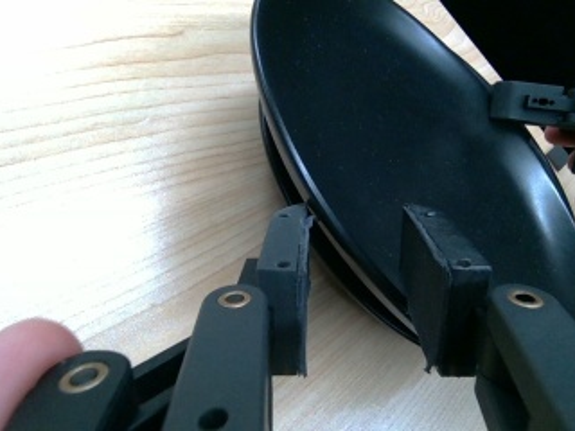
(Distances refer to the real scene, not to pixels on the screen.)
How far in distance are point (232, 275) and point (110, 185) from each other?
0.057 m

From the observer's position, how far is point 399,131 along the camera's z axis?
21.4cm

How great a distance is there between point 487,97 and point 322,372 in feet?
0.655

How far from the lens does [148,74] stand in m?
0.183

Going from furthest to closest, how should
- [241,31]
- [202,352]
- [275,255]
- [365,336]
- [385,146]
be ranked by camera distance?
[241,31]
[385,146]
[365,336]
[275,255]
[202,352]

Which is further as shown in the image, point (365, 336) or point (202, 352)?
point (365, 336)

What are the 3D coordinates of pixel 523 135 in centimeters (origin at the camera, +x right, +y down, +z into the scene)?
(15.3, -5.2, 23.9)

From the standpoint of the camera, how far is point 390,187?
0.626ft

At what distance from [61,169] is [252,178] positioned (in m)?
0.074

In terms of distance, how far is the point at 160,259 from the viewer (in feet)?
0.481

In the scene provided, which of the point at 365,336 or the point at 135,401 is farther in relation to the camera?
the point at 365,336

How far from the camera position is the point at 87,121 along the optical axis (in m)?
0.159

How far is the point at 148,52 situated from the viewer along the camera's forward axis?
189mm

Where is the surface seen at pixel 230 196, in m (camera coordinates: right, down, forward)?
(-0.024, -0.008, 0.173)

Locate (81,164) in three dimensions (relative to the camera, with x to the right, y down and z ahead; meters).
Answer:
(-0.075, -0.019, 0.150)

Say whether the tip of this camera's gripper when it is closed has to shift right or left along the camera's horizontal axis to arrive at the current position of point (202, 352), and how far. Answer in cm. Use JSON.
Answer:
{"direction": "left", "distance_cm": 3.2}

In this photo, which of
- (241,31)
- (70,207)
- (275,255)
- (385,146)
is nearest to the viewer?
(275,255)

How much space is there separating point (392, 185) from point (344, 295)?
0.060 metres

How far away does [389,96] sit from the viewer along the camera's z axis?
8.67 inches

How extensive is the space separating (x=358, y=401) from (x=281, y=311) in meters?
0.100

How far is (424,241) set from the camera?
8.5 centimetres

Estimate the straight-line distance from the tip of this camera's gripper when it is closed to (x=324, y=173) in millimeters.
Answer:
60

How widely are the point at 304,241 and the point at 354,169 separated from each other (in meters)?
0.102

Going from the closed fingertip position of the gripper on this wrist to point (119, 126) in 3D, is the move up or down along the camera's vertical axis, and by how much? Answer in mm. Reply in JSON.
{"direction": "up", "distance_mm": 44}

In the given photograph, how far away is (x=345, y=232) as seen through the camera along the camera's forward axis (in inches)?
4.17

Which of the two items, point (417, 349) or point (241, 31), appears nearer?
point (417, 349)

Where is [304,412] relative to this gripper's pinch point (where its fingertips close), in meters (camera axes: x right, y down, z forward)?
(-0.013, 0.065, 0.031)
